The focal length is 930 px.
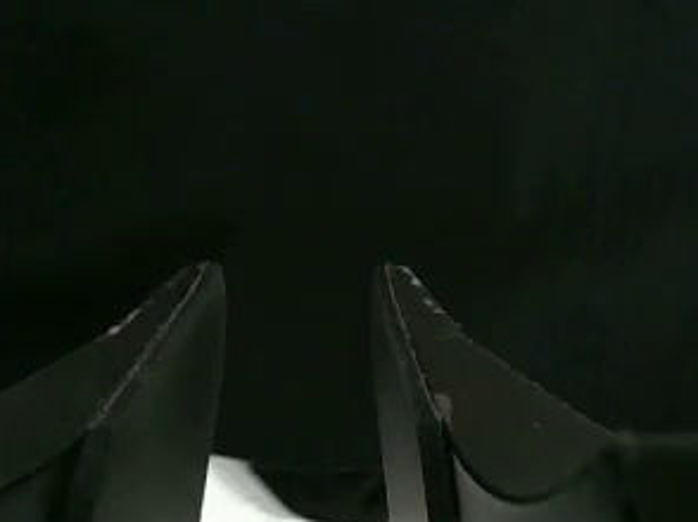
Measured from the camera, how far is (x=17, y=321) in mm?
181

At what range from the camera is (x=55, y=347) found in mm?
186

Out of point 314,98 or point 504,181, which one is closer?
point 314,98

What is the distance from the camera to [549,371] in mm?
269

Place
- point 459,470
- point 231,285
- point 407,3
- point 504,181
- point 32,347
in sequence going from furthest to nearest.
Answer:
point 504,181 → point 407,3 → point 231,285 → point 32,347 → point 459,470

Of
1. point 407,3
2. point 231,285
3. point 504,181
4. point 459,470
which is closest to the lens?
point 459,470

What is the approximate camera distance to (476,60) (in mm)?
243

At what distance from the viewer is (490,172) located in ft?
0.819

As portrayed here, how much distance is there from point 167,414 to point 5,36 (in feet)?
0.324

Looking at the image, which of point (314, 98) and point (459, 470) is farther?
point (314, 98)

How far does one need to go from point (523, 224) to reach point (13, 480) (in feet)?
0.678

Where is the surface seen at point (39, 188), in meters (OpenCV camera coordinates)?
(-0.061, -0.014, 0.179)

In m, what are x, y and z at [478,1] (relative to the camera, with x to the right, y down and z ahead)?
(0.034, -0.069, 0.242)

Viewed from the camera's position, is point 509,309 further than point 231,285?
Yes

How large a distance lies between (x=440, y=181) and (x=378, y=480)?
7.8 cm

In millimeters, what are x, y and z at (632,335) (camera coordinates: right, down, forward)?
(87, 23, 290)

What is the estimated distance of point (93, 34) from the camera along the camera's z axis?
182 millimetres

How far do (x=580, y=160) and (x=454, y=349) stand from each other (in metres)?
0.177

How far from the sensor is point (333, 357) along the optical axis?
0.739 feet

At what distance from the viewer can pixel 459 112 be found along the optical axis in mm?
242

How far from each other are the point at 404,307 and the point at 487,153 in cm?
13.6

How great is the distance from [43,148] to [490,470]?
0.443 ft

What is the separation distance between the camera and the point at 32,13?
0.174 m
